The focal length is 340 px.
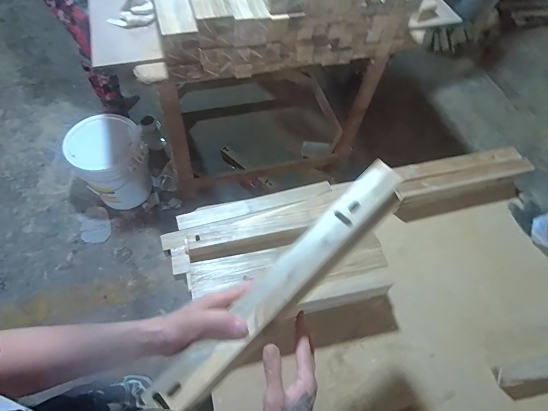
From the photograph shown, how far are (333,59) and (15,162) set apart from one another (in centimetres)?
183.2

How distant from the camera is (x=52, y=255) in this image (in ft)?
5.227

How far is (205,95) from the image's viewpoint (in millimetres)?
2064

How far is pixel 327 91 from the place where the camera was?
7.703 feet

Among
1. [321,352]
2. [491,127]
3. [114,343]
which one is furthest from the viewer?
[491,127]

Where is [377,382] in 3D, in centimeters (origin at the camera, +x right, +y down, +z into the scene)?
(23.8, 40.8, 79.1)

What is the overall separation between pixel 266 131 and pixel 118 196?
916 mm

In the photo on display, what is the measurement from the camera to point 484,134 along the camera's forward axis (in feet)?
7.667

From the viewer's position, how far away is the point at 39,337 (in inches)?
15.84

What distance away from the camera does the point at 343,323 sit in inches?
33.20

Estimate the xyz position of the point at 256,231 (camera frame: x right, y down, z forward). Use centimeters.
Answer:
(-4.4, 6.3, 81.4)

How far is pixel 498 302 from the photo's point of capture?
0.948 metres

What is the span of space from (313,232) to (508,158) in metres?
0.916

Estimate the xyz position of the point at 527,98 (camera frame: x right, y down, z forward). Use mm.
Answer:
(1637, -691, 2261)

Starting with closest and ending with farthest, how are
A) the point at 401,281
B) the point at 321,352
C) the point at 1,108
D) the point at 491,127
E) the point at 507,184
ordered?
the point at 321,352
the point at 401,281
the point at 507,184
the point at 1,108
the point at 491,127

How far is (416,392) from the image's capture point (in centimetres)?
78.9

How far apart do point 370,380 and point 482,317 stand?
0.361m

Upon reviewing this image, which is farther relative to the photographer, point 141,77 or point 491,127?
point 491,127

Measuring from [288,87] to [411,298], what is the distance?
152.5 centimetres

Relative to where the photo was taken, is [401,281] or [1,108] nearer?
[401,281]

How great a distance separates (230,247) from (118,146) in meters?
0.948

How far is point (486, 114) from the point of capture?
7.662ft

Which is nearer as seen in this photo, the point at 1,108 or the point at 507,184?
the point at 507,184
